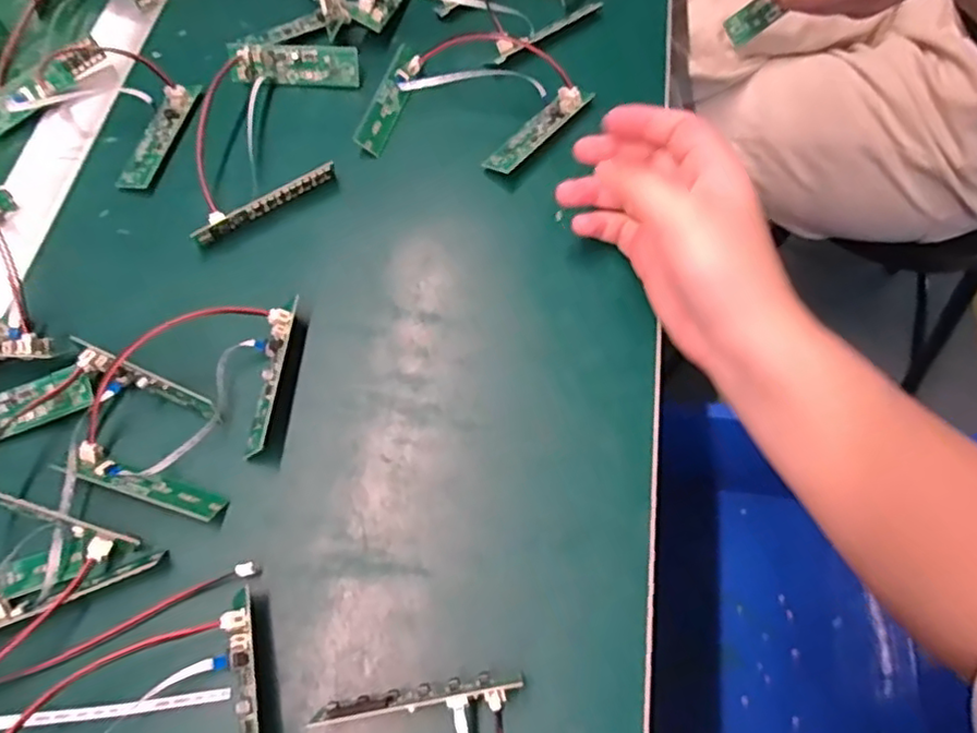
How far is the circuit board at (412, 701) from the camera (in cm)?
26.1
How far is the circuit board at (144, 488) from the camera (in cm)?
30.8
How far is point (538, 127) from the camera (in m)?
0.390
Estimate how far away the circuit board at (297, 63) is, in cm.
42.1
